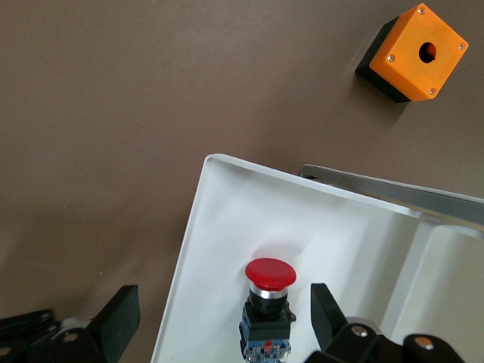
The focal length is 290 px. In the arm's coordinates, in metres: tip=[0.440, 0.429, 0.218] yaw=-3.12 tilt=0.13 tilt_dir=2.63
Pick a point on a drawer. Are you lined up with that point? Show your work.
Drawer: at (220, 228)
Spot straight below the gripper: (219, 244)
Offset right in the picture ~ 0.001 m
Offset up in the picture ~ 0.013 m
Picture right, in the arm's axes = (cos(yaw), sin(yaw)) = (cos(-3.12), sin(-3.12)) = (-1.000, -0.022)
Picture up, in the arm's axes = (-sin(yaw), cos(yaw)) = (0.022, -1.000)
Move = offset right * picture right + offset up * picture up = 0.001 * (-1.000, -0.022) + 0.013 * (0.022, -1.000) = (-0.001, -0.013) m
Goal = tip + move = (0.440, 0.429) + (-0.001, -0.013) = (0.439, 0.416) m
Length of the move = sqrt((-0.001)**2 + (-0.013)**2) = 0.013 m
Lined up (within 0.02 m)? 0.013 < 0.02, so yes
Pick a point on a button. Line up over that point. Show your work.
Button: at (270, 304)
Spot straight below the gripper: (219, 244)
Offset right in the picture ~ 0.035 m
Offset up in the picture ~ -0.038 m
Picture right, in the arm's axes = (cos(yaw), sin(yaw)) = (cos(-3.12), sin(-3.12)) = (-1.000, -0.022)
Picture up, in the arm's axes = (-sin(yaw), cos(yaw)) = (0.022, -1.000)
Move = offset right * picture right + offset up * picture up = 0.035 * (-1.000, -0.022) + (-0.038) * (0.022, -1.000) = (-0.036, 0.037) m
Goal = tip + move = (0.440, 0.429) + (-0.036, 0.037) = (0.404, 0.466) m
Length of the move = sqrt((-0.036)**2 + 0.037**2) = 0.052 m
Lined up before the move (within 0.02 m)? 0.052 >= 0.02, so no
